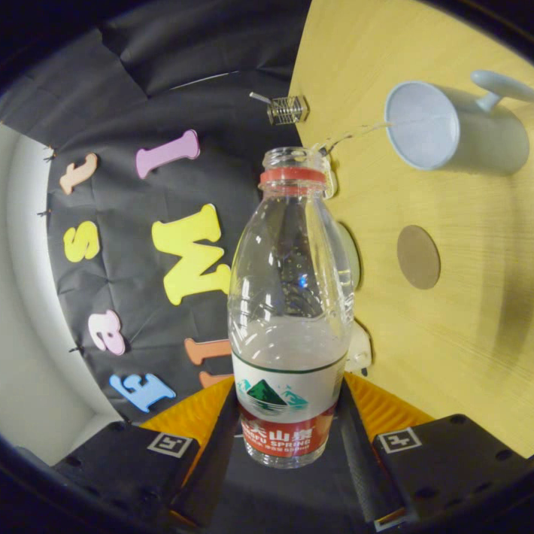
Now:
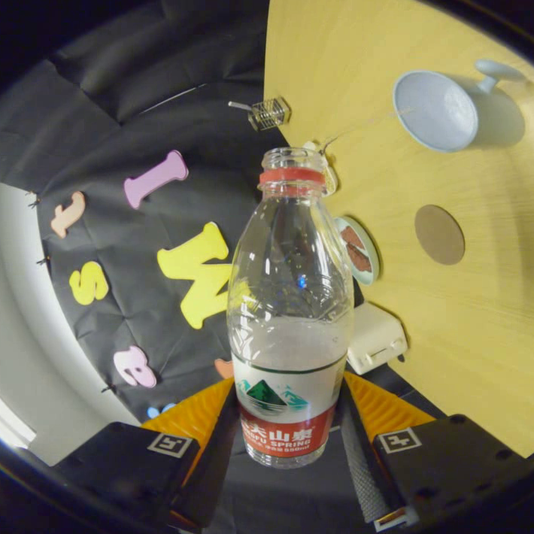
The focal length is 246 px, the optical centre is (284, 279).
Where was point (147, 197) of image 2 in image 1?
[156, 169]
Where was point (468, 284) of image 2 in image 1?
[434, 310]
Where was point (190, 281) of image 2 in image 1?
[178, 257]
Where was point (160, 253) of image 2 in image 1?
[156, 224]
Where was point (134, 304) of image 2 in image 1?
[119, 270]
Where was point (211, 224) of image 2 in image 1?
[210, 206]
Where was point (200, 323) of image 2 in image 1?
[179, 300]
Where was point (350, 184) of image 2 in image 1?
[347, 192]
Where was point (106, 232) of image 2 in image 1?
[109, 195]
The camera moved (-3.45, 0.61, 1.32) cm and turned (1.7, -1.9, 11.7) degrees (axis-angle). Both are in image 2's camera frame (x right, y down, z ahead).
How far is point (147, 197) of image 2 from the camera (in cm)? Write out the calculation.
In image 1: (156, 169)
Lens distortion: too large to triangulate
Depth by eye ≈ 81.8 cm
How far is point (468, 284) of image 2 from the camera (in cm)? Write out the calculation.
In image 1: (434, 310)
Lens distortion: too large to triangulate
Depth by eye ≈ 29.4 cm
